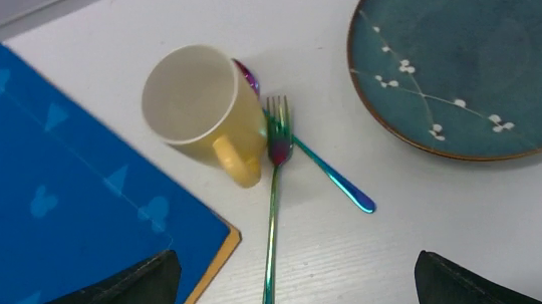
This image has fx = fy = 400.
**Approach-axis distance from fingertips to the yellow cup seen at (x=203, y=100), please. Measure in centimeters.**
around 20.0 centimeters

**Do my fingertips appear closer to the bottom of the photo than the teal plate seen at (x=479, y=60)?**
yes

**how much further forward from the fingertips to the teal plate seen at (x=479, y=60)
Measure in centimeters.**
around 22.7 centimeters

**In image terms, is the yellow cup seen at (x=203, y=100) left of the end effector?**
yes

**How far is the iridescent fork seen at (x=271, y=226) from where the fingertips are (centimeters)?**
around 20.3 centimeters

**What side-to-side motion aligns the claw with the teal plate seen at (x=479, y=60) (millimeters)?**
154 millimeters right

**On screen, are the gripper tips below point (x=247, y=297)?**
no

